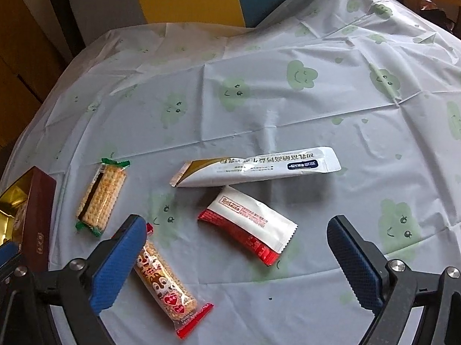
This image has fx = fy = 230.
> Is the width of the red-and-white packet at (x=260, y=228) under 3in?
Yes.
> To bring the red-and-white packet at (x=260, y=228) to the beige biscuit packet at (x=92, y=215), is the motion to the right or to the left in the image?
left
